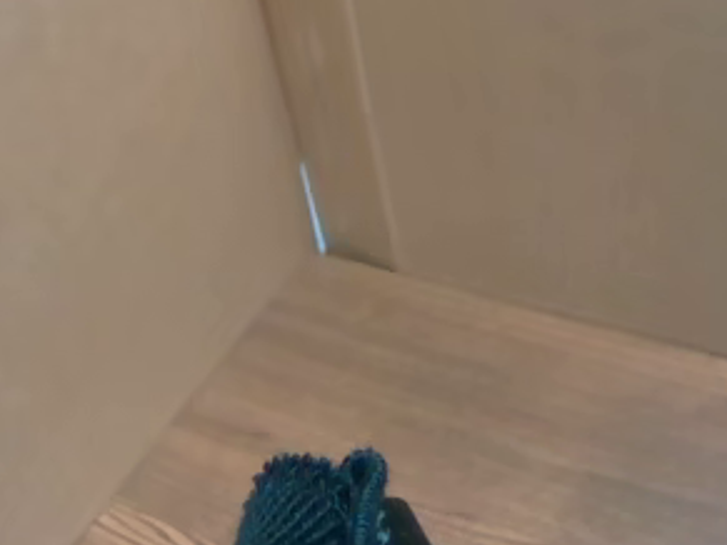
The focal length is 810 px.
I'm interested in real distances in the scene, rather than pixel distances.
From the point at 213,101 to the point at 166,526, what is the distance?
15.65 inches

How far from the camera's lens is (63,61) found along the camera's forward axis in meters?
0.587

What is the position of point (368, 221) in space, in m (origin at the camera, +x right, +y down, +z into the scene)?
(0.005, -0.059, 0.921)

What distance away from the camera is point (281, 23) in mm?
781

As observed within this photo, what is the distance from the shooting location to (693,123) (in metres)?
0.644

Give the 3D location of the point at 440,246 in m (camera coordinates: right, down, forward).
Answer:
(0.084, -0.029, 0.891)

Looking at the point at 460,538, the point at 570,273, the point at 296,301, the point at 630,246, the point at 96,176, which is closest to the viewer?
the point at 96,176

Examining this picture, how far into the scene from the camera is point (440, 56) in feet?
2.344

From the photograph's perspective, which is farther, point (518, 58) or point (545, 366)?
point (545, 366)

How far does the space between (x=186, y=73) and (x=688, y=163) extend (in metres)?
0.437

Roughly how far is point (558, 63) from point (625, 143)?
91mm

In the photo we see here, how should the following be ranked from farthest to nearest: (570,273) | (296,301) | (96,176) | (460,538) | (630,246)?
(296,301), (570,273), (630,246), (460,538), (96,176)

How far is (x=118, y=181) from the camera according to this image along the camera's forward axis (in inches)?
26.59

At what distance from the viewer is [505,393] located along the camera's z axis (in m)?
0.812

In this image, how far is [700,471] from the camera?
2.371 feet

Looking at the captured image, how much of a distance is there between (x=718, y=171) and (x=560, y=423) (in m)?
0.274

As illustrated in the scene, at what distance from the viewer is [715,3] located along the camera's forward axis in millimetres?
571

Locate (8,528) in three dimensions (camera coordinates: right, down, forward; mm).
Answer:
(-294, 212, 672)

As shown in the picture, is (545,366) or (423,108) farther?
(545,366)

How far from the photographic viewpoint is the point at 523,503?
2.374 ft

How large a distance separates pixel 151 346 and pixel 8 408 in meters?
0.166

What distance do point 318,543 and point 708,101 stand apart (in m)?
0.630

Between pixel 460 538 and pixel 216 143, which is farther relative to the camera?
pixel 216 143
